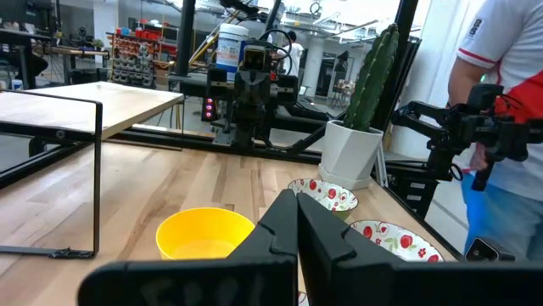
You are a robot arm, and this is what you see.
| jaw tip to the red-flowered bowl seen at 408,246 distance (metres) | 0.344 |
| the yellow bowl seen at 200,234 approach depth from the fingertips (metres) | 0.243 |
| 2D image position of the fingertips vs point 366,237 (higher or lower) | higher |
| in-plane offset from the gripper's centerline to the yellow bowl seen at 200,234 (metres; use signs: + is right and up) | (-0.119, -0.191) |
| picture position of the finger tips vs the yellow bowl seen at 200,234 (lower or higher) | higher |
